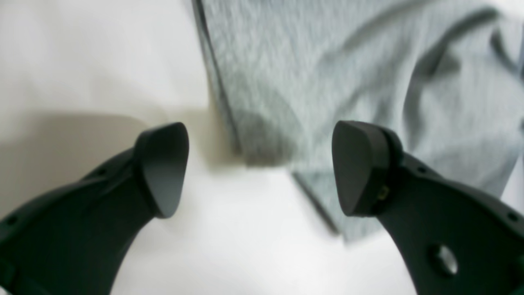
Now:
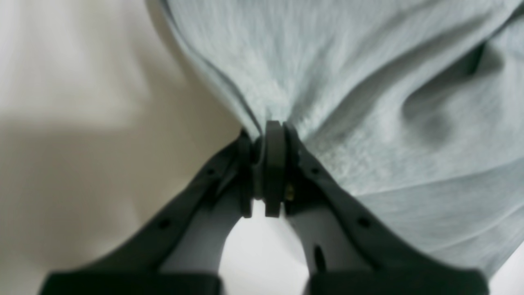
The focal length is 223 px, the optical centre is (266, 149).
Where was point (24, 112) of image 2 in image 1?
out of view
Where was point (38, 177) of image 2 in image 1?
out of view
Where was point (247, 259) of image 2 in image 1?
out of view
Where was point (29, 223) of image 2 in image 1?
out of view
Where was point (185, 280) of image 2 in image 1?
on the gripper
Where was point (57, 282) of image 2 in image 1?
on the gripper
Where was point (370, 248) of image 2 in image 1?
on the gripper
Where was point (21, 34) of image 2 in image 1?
out of view
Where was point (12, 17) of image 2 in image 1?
out of view
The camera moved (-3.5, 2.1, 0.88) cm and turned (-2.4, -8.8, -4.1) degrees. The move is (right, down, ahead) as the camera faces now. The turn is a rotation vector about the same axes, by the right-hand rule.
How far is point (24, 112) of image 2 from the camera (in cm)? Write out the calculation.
In image 1: out of view, so can't triangulate
Depth ~ 12.2 cm
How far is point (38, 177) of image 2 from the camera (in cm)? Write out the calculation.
In image 1: out of view, so can't triangulate
Depth ~ 12.4 cm
